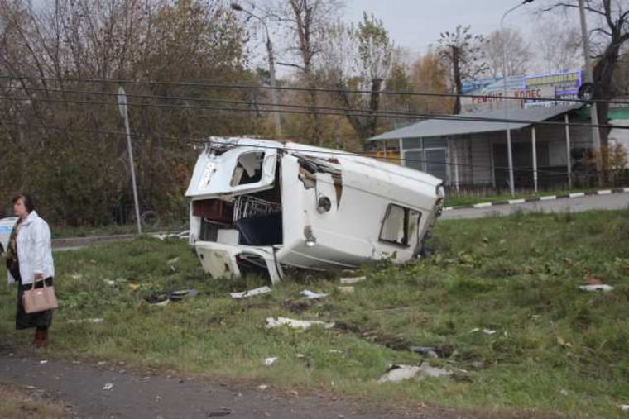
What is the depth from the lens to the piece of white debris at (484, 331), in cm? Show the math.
Edges: (470, 329), (495, 332)
Physical size parallel to the image plane: about 27.1 cm
Size in the image = sqrt((495 - 470)^2 + (332 - 329)^2) = 25 px
Focal length: about 780 px
Distance = focal length * physical size / size in the image = 780 * 27.1 / 25 = 845.5 cm
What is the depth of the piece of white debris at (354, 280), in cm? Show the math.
Edges: (339, 281), (365, 279)
Physical size parallel to the image plane: about 40.1 cm
Size in the image = sqrt((365 - 339)^2 + (281 - 279)^2) = 26 px
Distance = focal length * physical size / size in the image = 780 * 40.1 / 26 = 1203.0 cm
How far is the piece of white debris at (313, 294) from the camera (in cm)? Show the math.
Edges: (300, 291), (325, 297)
Physical size parallel to the image plane: about 36.8 cm
Size in the image = sqrt((325 - 300)^2 + (297 - 291)^2) = 26 px
Distance = focal length * physical size / size in the image = 780 * 36.8 / 26 = 1104.0 cm
